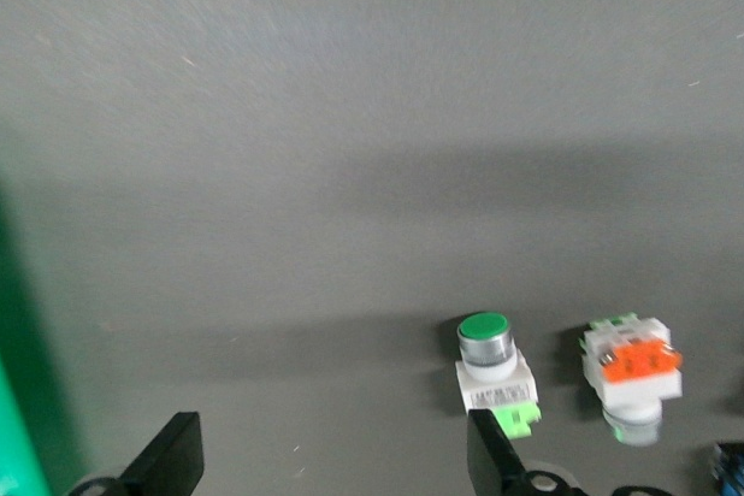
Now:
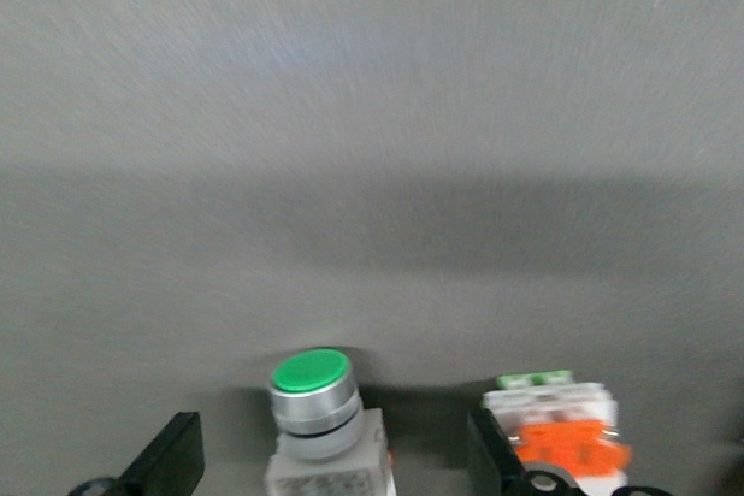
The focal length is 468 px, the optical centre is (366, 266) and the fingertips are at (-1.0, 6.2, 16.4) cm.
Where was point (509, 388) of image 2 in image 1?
[599, 328]
